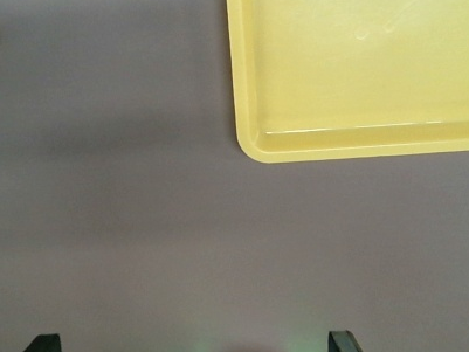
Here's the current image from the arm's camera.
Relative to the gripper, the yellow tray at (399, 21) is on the right.
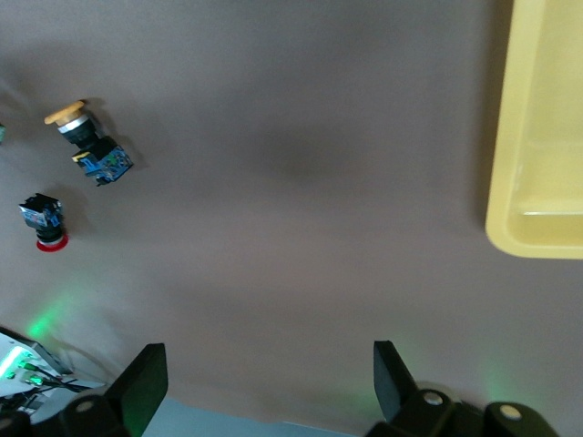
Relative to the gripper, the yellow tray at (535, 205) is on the right.
